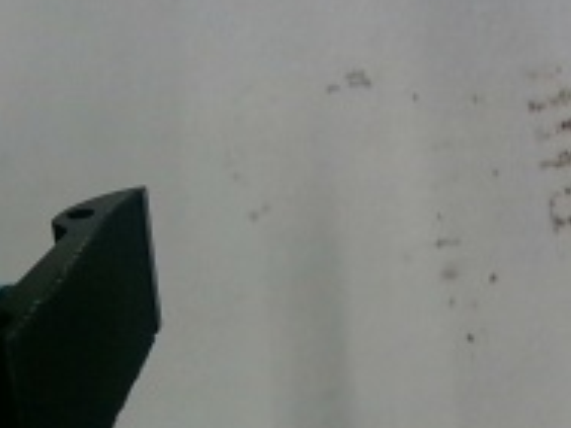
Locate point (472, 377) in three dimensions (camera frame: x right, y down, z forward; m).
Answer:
(0.063, 0.055, 0.218)

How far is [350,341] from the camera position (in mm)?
221

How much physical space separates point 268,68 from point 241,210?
5.3 centimetres

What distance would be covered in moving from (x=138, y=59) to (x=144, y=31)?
0.41 inches

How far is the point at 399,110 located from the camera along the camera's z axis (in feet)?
0.766

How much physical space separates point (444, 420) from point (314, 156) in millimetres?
99

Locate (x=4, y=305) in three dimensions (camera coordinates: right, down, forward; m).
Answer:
(-0.030, 0.010, 0.075)

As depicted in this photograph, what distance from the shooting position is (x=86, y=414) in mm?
83

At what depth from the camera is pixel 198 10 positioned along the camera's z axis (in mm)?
240

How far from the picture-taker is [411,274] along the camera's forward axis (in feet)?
0.735

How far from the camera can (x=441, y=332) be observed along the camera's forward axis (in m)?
0.221

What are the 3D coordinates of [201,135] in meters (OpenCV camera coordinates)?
(-0.028, -0.028, 0.233)

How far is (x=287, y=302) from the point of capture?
0.223m

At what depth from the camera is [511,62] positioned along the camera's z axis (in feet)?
0.774

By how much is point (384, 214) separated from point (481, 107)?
0.176ft

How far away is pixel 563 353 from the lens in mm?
219

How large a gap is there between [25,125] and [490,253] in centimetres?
16.6

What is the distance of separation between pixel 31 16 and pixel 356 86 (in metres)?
0.118
